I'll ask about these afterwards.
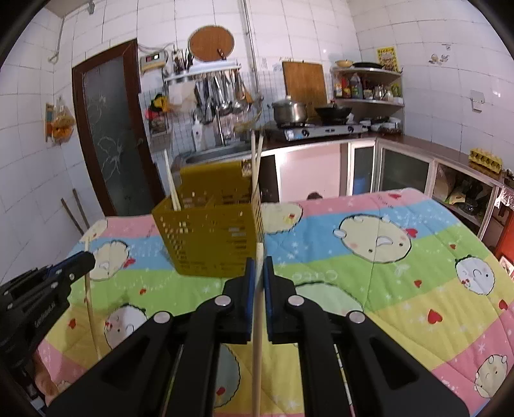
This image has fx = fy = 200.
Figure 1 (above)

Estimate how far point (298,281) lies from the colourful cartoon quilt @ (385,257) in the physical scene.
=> 0.16 m
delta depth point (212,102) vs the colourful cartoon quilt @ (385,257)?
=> 1.02 m
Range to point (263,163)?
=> 1.24 m
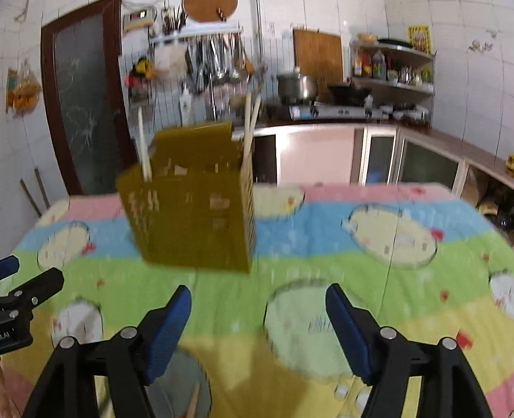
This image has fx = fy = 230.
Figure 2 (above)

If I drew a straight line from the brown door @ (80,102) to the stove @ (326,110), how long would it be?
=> 1.60 m
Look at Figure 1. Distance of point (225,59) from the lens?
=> 1.22 m
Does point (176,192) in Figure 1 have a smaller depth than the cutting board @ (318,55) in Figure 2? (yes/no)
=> Yes
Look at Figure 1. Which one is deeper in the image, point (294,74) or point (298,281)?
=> Point (294,74)
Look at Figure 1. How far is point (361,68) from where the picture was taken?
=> 1.27 m
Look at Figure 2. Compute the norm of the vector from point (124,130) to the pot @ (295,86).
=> 1.13 m
